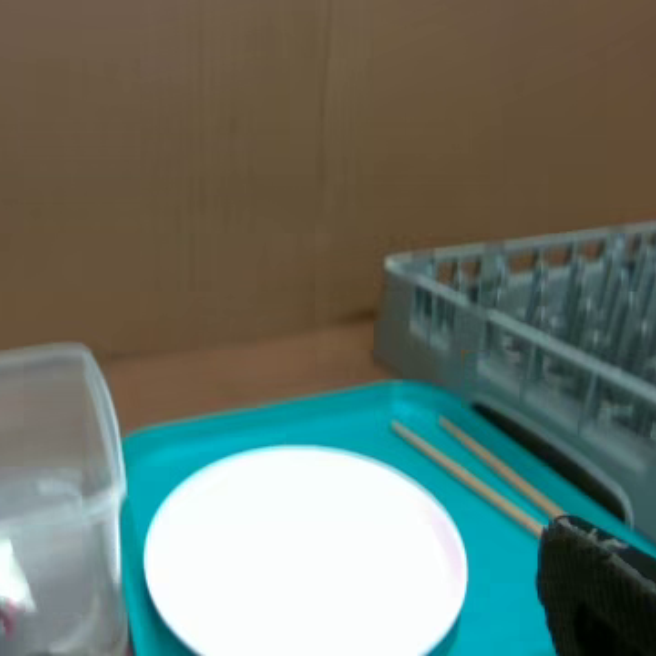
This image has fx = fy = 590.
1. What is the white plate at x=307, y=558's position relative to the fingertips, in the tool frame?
30 millimeters right, 214 millimeters down, 194 millimeters forward
